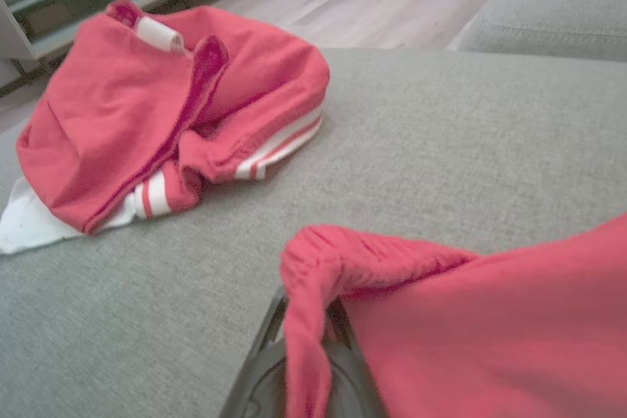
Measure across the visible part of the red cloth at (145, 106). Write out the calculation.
True size ≈ 20.0 cm
Endpoints: (19, 159), (305, 41)
Size in pixels = √((305 − 19)² + (159 − 41)²) = 309 px
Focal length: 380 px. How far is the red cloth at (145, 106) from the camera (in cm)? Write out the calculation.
Distance = focal length × true size / size in pixels = 380 × 20.0 / 309 = 24.6 cm
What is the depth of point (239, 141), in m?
0.20
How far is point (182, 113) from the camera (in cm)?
23.5
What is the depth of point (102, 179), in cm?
21.9
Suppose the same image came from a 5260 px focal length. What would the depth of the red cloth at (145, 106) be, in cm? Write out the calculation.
Distance = focal length × true size / size in pixels = 5260 × 20.0 / 309 = 340.5 cm
